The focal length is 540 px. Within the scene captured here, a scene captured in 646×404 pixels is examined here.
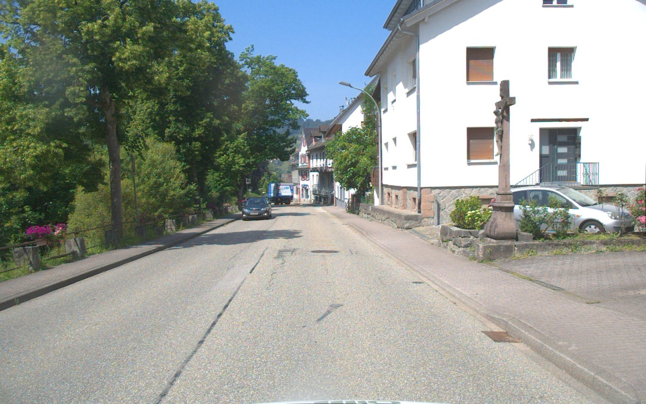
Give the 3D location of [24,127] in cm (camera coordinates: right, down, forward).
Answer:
(-814, -183, 1456)

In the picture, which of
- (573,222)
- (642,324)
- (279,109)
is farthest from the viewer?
(279,109)

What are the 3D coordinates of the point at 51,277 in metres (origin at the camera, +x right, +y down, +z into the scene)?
(-5.50, 1.49, 10.79)

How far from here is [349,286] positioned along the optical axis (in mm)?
9553

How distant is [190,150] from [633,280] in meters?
28.9

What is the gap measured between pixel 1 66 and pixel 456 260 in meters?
14.1

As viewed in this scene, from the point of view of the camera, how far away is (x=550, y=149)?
859 inches

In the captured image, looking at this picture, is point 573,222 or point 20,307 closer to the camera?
point 20,307

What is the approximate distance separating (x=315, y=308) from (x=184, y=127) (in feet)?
92.2

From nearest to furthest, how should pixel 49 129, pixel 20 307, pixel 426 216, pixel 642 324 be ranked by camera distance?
1. pixel 642 324
2. pixel 20 307
3. pixel 49 129
4. pixel 426 216

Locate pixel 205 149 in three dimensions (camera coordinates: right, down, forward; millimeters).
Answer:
(-8053, -3096, 35707)

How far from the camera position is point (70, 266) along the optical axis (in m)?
12.4

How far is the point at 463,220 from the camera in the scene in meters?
14.7

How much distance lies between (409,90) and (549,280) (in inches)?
614

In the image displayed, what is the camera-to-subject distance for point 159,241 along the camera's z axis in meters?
19.2

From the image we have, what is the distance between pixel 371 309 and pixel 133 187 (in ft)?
63.3

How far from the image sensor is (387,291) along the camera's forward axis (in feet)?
29.9

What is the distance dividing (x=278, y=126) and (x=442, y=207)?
4570cm

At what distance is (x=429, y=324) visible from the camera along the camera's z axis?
6.68 m

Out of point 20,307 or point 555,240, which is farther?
point 555,240

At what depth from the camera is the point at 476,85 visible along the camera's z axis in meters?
21.2

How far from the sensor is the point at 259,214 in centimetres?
3571

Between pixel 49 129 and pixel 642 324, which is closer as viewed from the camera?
pixel 642 324
